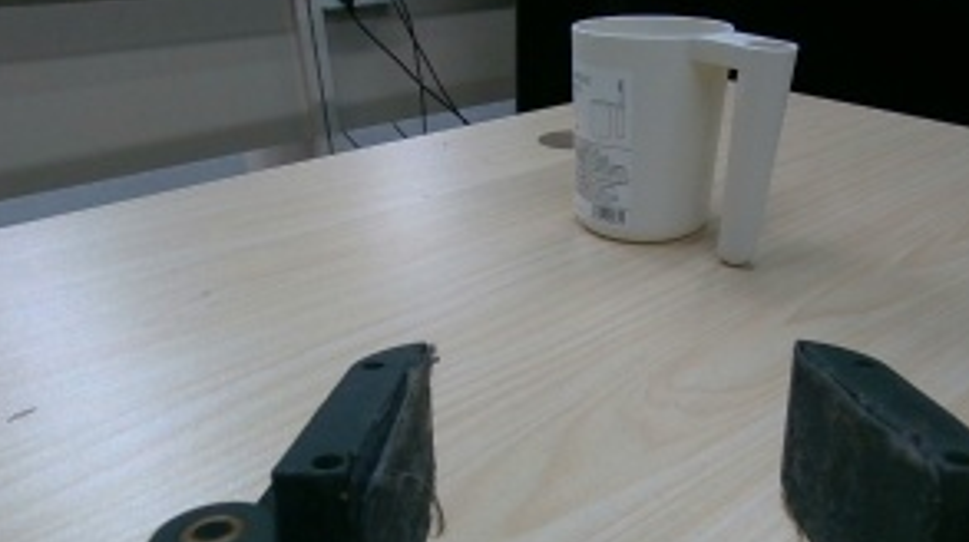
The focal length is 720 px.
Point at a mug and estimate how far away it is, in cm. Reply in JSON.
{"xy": [649, 61], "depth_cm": 31.1}
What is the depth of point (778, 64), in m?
0.286
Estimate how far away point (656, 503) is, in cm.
20.8
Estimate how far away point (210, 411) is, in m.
0.243
